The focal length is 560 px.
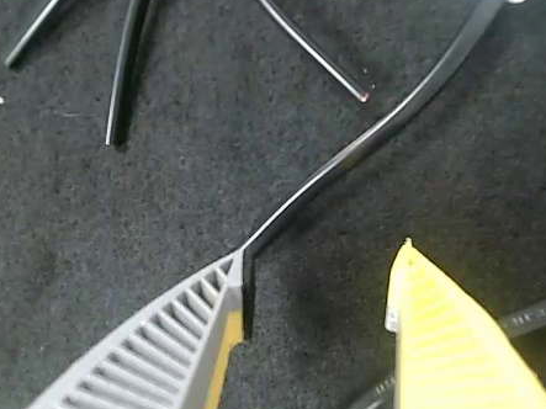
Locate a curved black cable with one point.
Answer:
(386, 134)

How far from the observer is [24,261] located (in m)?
0.150

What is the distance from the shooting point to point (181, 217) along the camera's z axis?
14.0 centimetres

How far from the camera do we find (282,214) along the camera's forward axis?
0.437ft

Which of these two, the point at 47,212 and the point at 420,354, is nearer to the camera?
the point at 420,354

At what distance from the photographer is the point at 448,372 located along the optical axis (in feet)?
0.302

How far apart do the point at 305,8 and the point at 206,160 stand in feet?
0.143

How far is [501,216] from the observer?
0.125 m

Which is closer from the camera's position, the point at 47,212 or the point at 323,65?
the point at 323,65

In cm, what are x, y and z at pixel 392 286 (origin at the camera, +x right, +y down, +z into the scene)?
(2.5, 1.7, 11.7)

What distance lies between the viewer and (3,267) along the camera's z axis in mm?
152

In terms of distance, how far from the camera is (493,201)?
0.125m

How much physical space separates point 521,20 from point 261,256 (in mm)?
80

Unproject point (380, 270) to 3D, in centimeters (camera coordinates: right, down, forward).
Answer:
(2.5, 1.5, 13.1)

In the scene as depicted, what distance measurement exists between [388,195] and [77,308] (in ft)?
0.279

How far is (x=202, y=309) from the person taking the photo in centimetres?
10.6

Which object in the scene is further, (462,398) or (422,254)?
(422,254)

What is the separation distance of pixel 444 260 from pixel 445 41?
5.0 cm
